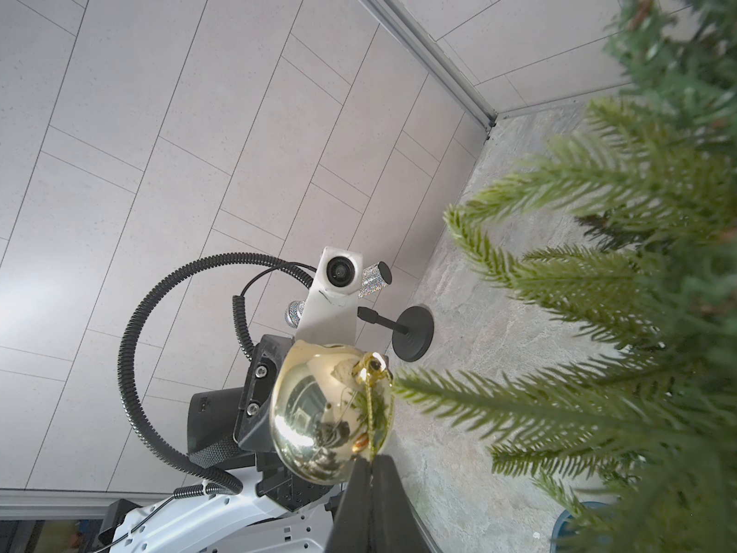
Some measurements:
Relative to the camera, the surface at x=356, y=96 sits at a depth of 63.4 centimeters.
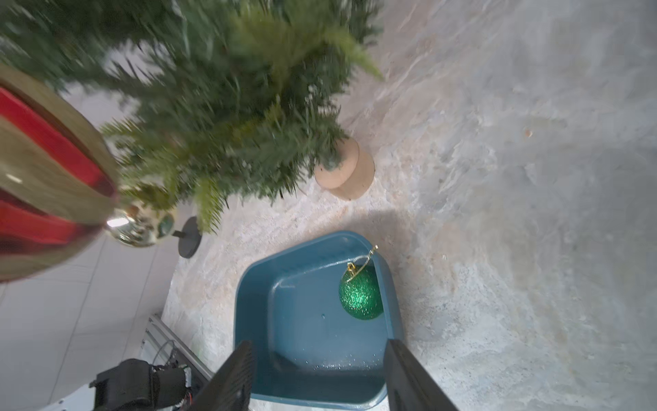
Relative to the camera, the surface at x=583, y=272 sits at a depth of 19.0 centimeters.
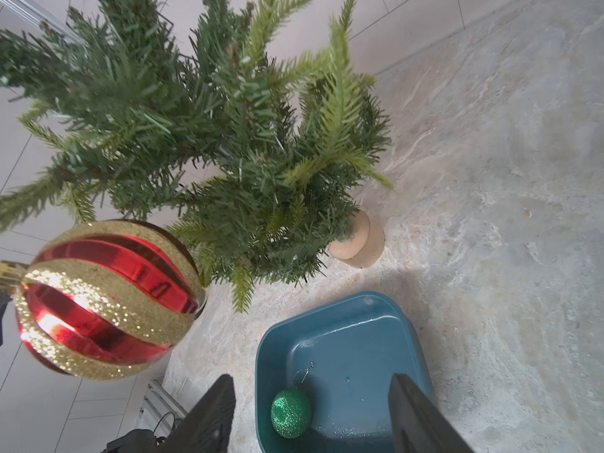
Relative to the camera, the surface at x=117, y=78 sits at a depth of 14.1 centimeters.
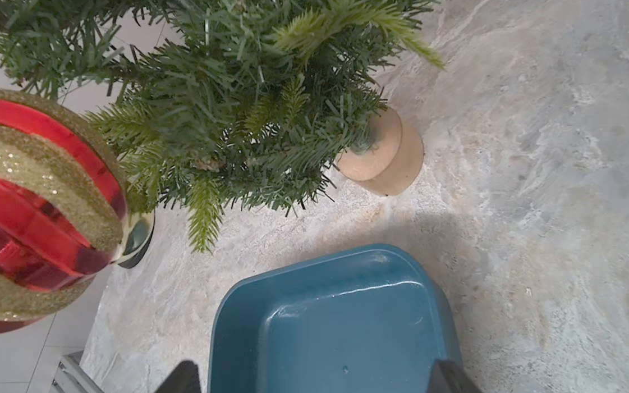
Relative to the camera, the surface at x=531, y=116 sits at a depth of 32.3 centimeters.
